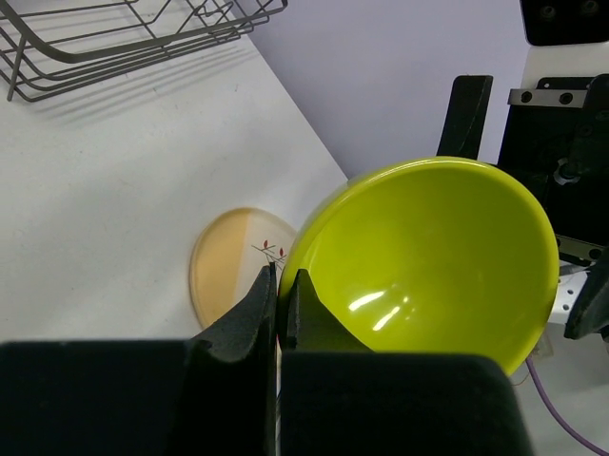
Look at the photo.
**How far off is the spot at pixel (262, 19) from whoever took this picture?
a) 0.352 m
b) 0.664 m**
b

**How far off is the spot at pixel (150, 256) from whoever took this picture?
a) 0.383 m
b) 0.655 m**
a

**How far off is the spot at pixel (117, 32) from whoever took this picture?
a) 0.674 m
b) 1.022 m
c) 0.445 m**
c

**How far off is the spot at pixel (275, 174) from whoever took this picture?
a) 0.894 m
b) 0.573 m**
b

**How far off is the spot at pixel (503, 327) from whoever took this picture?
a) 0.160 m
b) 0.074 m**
a

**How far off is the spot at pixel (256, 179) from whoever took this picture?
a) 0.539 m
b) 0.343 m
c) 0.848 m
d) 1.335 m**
a

